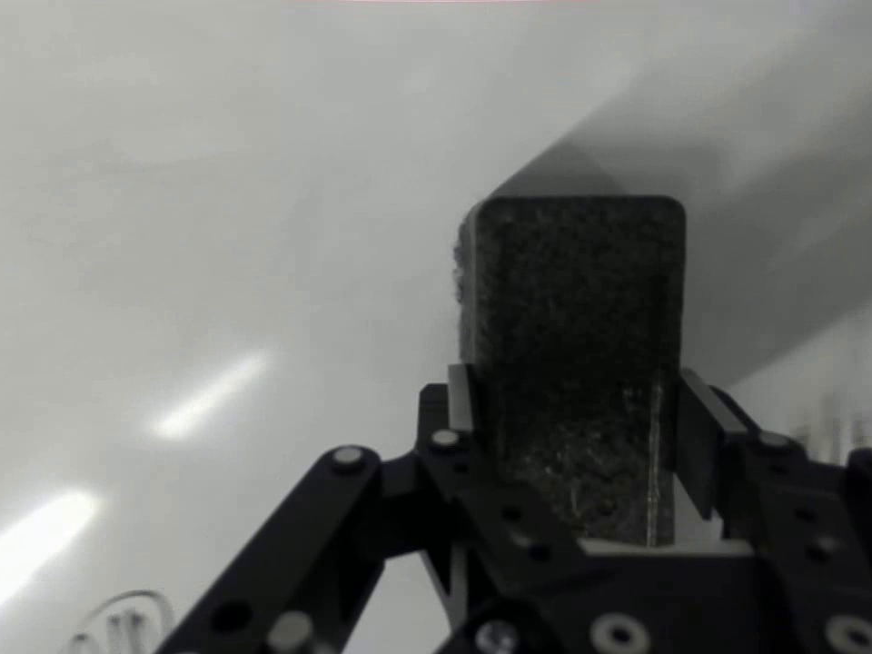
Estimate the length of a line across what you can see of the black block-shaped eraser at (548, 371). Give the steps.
True size ≈ 4.9 cm
Endpoints: (471, 371), (677, 371)
Size in pixels = 677 − 471 = 206 px
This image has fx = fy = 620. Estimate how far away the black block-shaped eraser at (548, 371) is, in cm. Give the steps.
Distance from the camera = focal length × true size ÷ size in pixels = 620 × 4.9 ÷ 206 = 14.7 cm
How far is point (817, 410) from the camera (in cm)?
18.6
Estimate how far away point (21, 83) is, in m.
0.164
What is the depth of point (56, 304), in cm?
17.4
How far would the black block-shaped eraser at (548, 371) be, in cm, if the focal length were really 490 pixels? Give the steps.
Distance from the camera = focal length × true size ÷ size in pixels = 490 × 4.9 ÷ 206 = 11.7 cm
